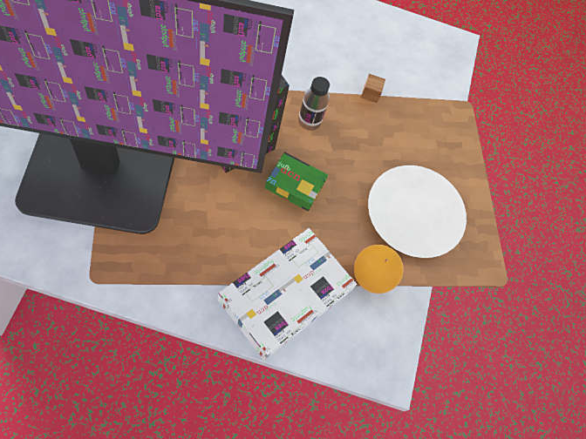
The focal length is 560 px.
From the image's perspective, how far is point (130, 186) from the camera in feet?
2.935

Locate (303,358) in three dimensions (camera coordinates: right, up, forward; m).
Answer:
(0.016, -0.209, 0.837)

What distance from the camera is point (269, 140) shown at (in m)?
0.930

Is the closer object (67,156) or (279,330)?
(279,330)

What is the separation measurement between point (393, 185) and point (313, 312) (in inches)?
11.15

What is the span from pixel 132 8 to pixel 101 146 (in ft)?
1.041

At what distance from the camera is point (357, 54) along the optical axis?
3.586ft

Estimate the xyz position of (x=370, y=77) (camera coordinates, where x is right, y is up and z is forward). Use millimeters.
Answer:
(142, 263, 1029)

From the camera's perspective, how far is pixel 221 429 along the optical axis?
1431 millimetres

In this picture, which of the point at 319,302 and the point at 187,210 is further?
the point at 187,210

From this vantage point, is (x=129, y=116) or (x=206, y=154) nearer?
(x=129, y=116)

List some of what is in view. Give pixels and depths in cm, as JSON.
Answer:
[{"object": "bottle", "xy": [314, 104], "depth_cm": 93.2}, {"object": "monitor", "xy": [104, 91], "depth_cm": 68.0}, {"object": "box", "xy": [286, 293], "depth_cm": 83.0}]

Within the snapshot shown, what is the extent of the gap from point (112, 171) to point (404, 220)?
48.6 centimetres

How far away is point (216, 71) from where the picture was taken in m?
0.620

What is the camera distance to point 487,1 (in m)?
2.215

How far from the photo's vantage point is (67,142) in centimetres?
91.0

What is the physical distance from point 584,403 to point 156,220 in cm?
138.2

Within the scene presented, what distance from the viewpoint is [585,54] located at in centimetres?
217.5
